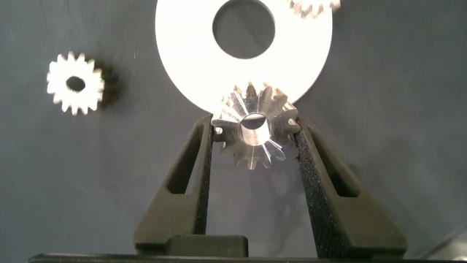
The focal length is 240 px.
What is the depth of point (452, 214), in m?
0.23
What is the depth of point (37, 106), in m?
0.20
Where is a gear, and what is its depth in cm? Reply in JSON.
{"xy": [82, 98], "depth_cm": 17.4}
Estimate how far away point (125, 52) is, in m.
0.19
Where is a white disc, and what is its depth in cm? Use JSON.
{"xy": [205, 71], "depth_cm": 19.1}
